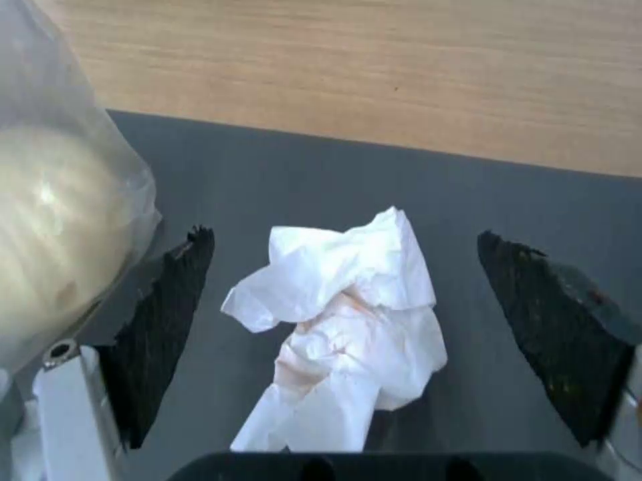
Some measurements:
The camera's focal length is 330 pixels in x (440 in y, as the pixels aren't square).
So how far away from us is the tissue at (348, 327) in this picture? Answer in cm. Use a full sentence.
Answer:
The camera is separated from the tissue at (348, 327) by 12 centimetres.
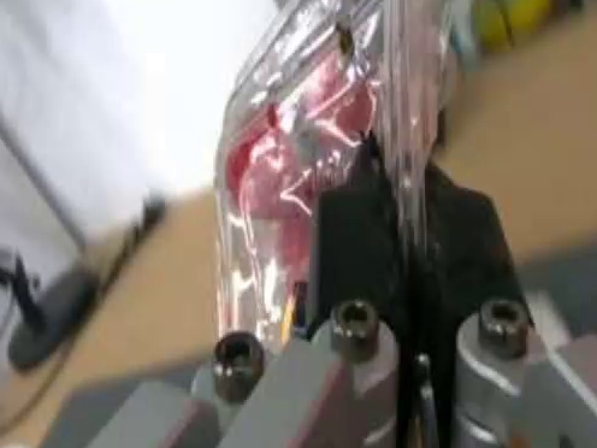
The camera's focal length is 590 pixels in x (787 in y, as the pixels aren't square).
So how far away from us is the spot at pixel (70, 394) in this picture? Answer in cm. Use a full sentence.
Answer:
The camera is separated from the spot at pixel (70, 394) by 75 centimetres.
